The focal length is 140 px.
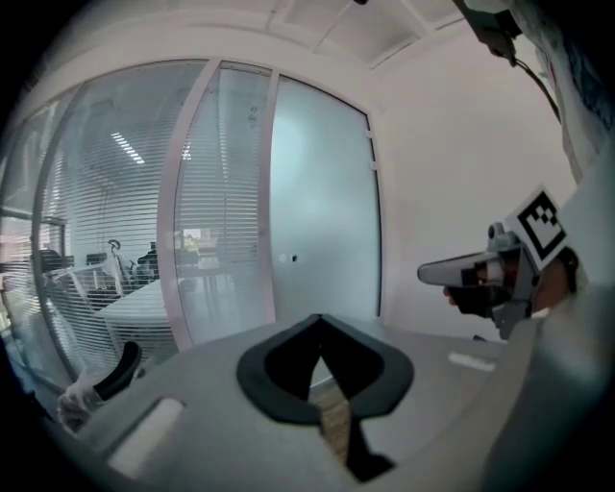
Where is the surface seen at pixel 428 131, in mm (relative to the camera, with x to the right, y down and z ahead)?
(931, -898, 796)

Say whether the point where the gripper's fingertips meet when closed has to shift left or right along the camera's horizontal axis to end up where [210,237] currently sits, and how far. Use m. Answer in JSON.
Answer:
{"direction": "left", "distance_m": 0.428}

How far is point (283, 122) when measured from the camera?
68.6 cm

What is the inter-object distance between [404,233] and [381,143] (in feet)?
2.72

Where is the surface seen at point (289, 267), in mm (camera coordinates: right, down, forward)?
(-114, 127, 717)

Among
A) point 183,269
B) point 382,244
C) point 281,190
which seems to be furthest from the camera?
point 382,244

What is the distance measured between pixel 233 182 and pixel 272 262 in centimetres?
41.0

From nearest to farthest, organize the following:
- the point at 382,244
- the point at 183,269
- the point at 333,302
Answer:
the point at 183,269 < the point at 333,302 < the point at 382,244

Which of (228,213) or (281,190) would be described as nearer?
(228,213)

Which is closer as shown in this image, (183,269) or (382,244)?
(183,269)

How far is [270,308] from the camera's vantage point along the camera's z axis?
645 millimetres

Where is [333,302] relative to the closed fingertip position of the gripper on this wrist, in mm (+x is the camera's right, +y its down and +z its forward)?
(126, 317, 741)

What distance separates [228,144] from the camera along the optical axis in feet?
1.77

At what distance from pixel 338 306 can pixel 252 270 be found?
578 mm

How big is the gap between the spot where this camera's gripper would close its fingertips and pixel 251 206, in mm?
612

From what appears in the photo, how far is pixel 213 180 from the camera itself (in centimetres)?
52.4

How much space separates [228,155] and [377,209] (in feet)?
3.37

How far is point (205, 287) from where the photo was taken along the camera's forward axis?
1.675ft

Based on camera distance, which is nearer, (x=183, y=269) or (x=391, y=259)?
(x=183, y=269)

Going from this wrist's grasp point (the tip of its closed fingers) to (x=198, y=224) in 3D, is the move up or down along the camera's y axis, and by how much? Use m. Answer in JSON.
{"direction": "up", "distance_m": 0.128}

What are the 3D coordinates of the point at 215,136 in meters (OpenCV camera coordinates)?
(-0.447, -0.490, 0.507)

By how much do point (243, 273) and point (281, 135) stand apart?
74.8 cm

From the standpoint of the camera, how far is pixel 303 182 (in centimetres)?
75.5

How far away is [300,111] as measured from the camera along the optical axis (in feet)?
2.41

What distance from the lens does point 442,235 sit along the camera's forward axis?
824 mm

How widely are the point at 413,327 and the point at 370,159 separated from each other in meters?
1.43

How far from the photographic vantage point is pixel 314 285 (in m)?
0.79
